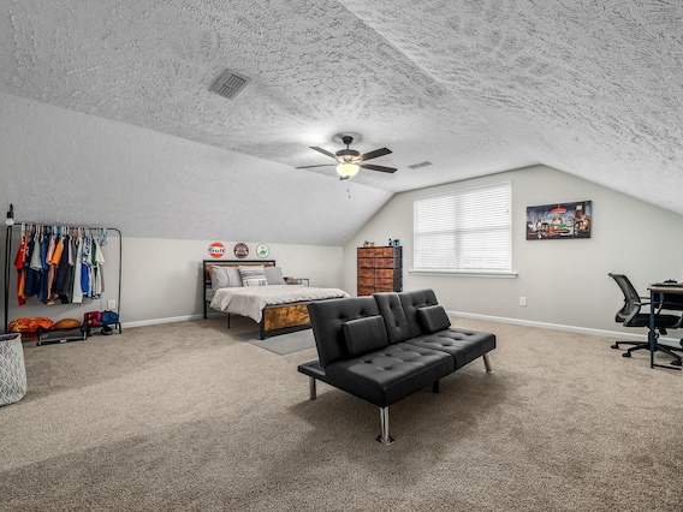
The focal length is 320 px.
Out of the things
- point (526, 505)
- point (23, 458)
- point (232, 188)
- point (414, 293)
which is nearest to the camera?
point (526, 505)

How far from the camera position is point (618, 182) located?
3.90 meters

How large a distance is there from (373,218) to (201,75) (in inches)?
215

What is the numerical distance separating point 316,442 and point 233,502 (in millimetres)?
599

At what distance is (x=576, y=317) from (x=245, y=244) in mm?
5946

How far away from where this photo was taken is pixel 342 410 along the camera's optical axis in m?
2.37

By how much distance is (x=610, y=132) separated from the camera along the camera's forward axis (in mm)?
2427

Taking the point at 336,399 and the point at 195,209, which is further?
the point at 195,209

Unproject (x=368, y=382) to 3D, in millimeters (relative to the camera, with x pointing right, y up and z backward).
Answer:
(165, -777, -1975)

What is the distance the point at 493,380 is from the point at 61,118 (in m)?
5.03

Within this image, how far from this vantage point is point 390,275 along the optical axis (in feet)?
22.9

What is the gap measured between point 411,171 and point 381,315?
346 cm

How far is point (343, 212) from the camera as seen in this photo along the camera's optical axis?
7049 millimetres

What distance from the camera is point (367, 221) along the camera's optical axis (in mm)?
7845

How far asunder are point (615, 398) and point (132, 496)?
3330mm

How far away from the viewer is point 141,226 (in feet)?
17.1

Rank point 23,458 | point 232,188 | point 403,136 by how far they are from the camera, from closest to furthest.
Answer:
1. point 23,458
2. point 403,136
3. point 232,188

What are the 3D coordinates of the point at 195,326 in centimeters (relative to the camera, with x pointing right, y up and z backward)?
(-246, -118, -536)

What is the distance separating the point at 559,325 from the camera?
198 inches

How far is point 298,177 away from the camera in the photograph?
5568mm

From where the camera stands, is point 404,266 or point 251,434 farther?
point 404,266

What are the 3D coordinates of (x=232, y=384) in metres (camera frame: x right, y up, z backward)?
(-0.98, -1.15, -2.88)
